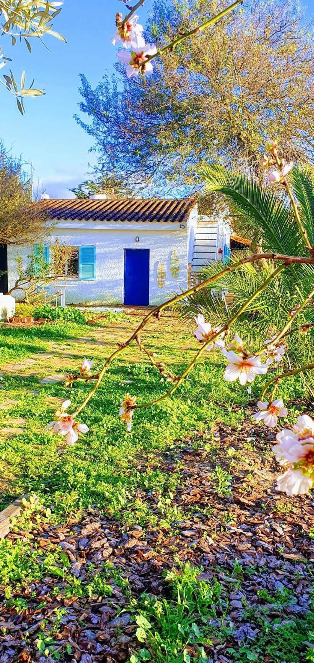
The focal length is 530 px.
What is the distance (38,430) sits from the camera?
5.40 meters

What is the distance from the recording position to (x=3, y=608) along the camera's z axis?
104 inches

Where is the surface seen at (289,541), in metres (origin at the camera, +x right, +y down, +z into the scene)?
(0.80, 1.27, 3.24)

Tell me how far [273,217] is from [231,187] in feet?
1.94

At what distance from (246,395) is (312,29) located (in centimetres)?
1214

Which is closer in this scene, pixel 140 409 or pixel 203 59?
pixel 140 409

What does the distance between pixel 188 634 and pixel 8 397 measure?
4.79m

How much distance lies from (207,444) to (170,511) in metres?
1.34

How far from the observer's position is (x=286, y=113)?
46.6 feet

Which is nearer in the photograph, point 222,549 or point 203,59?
point 222,549

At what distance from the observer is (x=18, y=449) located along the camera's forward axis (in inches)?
191

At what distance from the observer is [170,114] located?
1542 cm

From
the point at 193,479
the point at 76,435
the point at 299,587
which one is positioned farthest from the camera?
the point at 193,479

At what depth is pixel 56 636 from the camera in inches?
95.7

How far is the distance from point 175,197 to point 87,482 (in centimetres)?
1659

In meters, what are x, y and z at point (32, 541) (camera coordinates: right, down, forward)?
(-0.76, 1.28, 3.26)

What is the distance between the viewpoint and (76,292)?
19.0 meters

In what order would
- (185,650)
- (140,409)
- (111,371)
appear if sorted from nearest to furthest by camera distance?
(185,650) → (140,409) → (111,371)

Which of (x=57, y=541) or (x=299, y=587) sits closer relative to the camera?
(x=299, y=587)

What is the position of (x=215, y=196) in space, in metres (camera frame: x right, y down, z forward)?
(1.81, -4.18, 16.51)

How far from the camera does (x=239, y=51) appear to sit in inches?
549

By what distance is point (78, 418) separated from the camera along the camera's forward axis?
5.52 m

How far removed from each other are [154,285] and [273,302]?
12.9 metres
